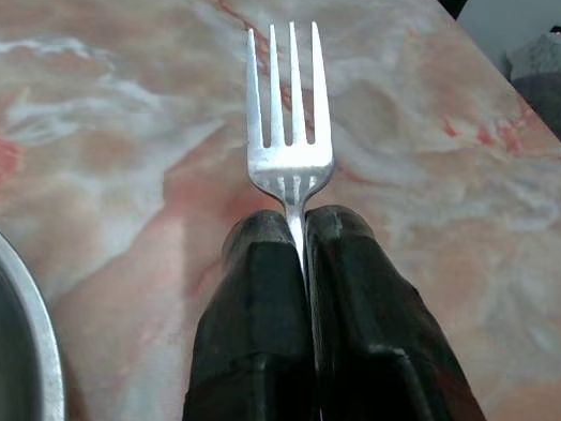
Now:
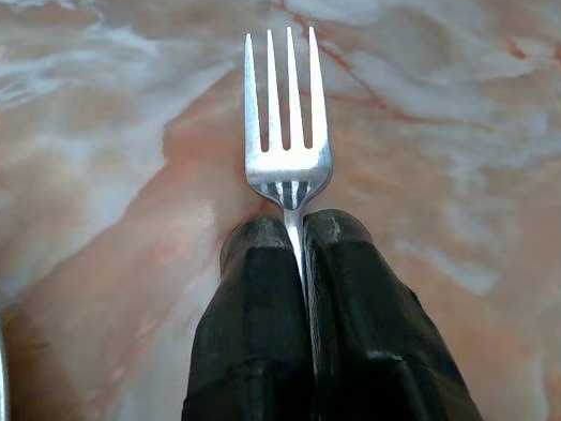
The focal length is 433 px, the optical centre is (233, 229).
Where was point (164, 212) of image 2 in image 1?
[163, 245]
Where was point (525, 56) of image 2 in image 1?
[455, 134]
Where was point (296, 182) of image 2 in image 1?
moved
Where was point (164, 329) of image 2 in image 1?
[161, 337]
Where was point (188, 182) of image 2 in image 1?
[183, 222]
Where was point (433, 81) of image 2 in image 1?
[381, 150]
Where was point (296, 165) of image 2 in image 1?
moved
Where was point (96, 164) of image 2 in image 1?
[108, 201]
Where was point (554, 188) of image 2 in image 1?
[462, 246]
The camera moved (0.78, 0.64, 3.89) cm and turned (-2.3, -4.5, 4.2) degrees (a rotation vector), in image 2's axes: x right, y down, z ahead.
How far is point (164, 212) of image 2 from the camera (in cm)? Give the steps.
In image 1: (163, 245)
Lens distortion: small
Without the rotation = (163, 245) rotated by (2.3, 4.5, -4.2) degrees = (198, 231)
Shift in x = 198 - 164 = 34 px
Pixels from centre = 198 - 233 = -35 px
Depth = (focal length * move right - pixels from centre * move ahead) / shift = (433 * 0.78 - (-35) * 3.89) / 34 = (337.74 - (-136.15)) / 34 = 473.89 / 34 = 13.9 cm
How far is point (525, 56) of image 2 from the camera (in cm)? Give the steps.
In image 1: (455, 134)
Lens distortion: small
Without the rotation = (455, 134) rotated by (2.3, 4.5, -4.2) degrees = (494, 93)
Shift in y = 93 - 56 = 37 px
Pixels from centre = 93 - 229 = -136 px
Depth = (focal length * move down - pixels from centre * move ahead) / shift = (433 * 0.64 - (-136) * 3.89) / 37 = (277.12 - (-529.04)) / 37 = 806.16 / 37 = 21.8 cm
